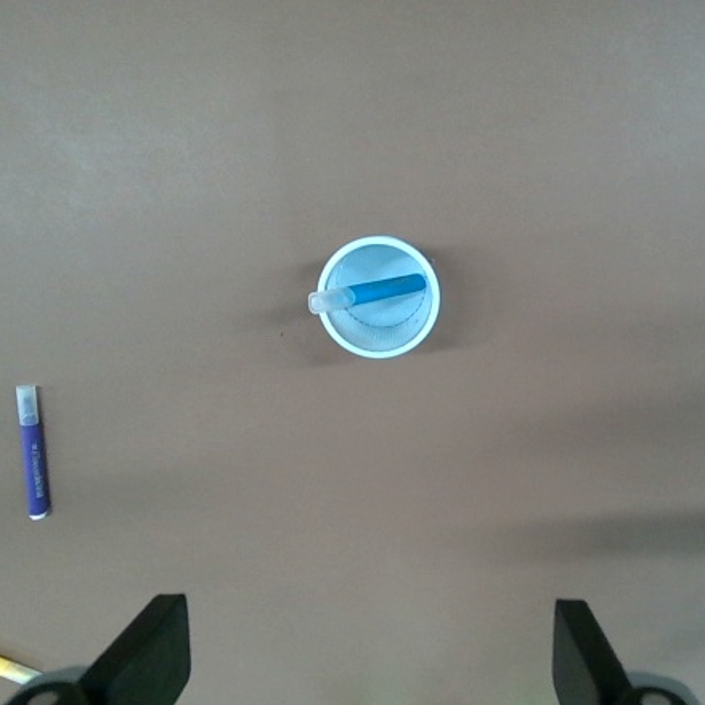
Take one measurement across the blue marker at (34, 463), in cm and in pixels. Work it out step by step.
Actual size ≈ 12.9 cm
Endpoints: (26, 386), (40, 517)
Apparent size = √((40 - 26)² + (517 - 386)²) = 132 px
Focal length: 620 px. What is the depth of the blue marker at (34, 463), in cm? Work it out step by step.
Distance from the camera = focal length × actual size / apparent size = 620 × 12.9 / 132 = 60.6 cm
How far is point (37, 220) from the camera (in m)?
0.528
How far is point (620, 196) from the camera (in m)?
0.535
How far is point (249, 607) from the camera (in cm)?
63.6
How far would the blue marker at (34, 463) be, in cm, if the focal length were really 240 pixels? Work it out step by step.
Distance from the camera = focal length × actual size / apparent size = 240 × 12.9 / 132 = 23.5 cm
